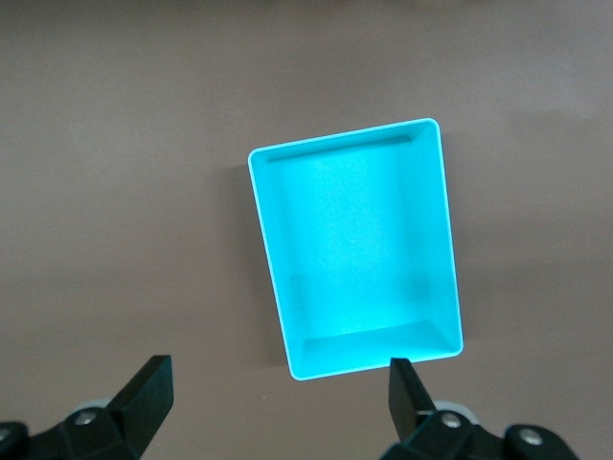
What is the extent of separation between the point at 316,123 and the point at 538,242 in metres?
0.393

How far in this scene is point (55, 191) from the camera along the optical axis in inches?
22.56

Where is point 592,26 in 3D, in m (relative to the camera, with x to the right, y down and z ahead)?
(0.406, -0.293, 0.527)

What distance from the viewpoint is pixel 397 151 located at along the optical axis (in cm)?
55.7

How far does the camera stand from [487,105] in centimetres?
54.6

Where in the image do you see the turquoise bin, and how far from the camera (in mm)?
(449, 240), 465 mm

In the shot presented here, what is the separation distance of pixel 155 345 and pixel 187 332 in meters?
0.060

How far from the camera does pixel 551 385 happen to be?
613 mm

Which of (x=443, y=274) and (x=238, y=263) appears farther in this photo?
(x=238, y=263)

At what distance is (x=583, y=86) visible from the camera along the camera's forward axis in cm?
54.0

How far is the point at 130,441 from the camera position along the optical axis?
0.378 ft

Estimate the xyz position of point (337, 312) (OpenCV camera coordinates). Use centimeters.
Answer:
(4.6, 13.1, 59.8)

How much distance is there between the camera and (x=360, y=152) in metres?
0.558

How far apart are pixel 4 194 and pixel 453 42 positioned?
0.721 metres

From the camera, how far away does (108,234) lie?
58.3cm

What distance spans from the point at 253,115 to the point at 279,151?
0.321 feet

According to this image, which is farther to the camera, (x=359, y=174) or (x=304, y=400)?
(x=304, y=400)

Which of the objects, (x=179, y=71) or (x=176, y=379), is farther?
(x=176, y=379)
